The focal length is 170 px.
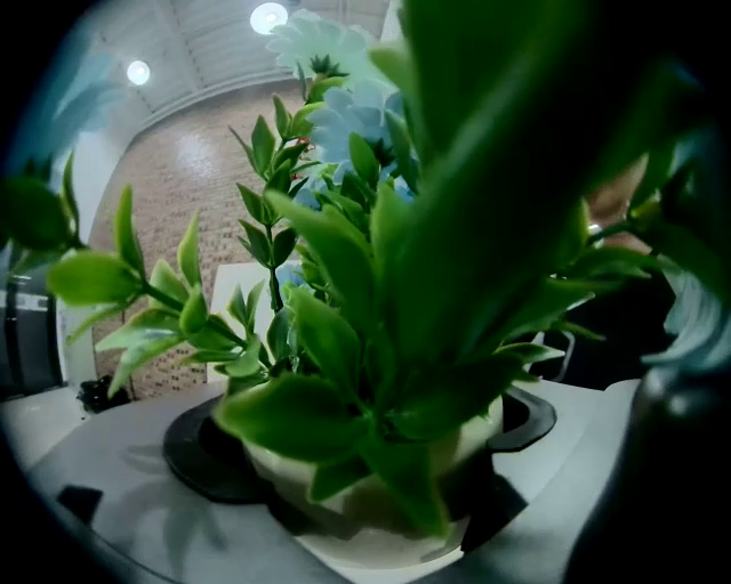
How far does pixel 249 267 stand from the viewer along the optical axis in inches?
52.74

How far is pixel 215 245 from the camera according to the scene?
133.1 centimetres

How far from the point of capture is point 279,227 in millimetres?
1468

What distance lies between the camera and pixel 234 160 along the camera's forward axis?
1.43 meters

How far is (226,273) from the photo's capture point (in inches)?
50.78

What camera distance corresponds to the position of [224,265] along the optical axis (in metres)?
1.30

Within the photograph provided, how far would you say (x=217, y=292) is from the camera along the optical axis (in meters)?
1.24

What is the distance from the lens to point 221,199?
1373mm
